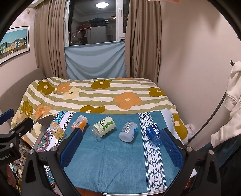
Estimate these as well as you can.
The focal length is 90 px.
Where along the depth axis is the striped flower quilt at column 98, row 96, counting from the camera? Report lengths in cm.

99.8

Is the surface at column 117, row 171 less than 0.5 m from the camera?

yep

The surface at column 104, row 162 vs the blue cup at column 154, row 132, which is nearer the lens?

surface at column 104, row 162

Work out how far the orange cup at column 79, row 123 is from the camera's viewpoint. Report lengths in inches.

15.5

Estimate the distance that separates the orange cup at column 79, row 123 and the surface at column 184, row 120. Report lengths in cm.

99.8

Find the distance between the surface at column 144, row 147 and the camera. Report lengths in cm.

35.2

